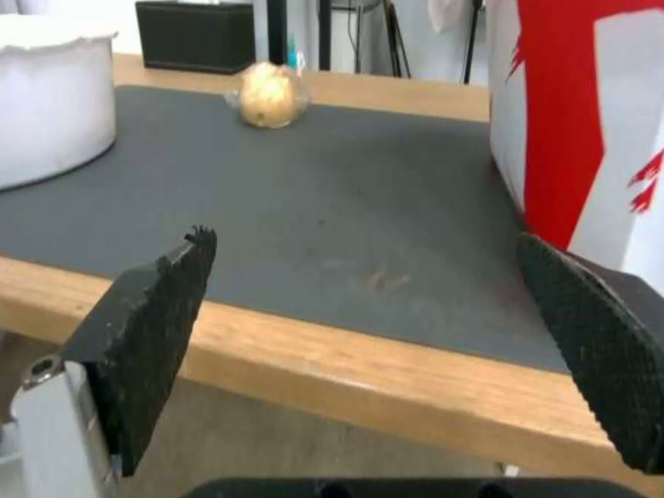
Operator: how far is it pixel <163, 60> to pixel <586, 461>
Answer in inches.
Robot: Roughly 32.3 inches
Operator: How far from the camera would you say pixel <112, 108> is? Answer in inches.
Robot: Roughly 15.6 inches
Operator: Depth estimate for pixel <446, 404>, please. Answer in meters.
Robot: Roughly 0.184 meters
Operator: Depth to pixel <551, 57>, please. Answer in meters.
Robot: Roughly 0.199 meters
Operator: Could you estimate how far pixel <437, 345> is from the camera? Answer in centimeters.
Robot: Roughly 20.6 centimeters
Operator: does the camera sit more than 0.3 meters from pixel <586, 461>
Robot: Nope
